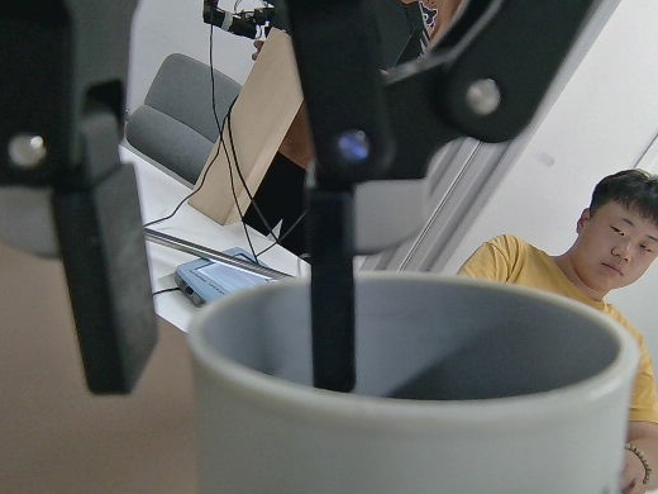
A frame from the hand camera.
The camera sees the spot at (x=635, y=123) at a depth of 217.1 centimetres.
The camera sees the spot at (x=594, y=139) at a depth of 221.5 centimetres.
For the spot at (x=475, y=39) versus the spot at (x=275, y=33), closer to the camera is the spot at (x=475, y=39).
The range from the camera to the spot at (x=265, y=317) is 14.6 centimetres.
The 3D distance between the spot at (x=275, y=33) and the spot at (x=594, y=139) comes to 155.6 centimetres.
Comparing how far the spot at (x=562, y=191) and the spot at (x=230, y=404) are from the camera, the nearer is the spot at (x=230, y=404).
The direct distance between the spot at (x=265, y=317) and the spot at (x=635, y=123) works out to 238.5 centimetres.
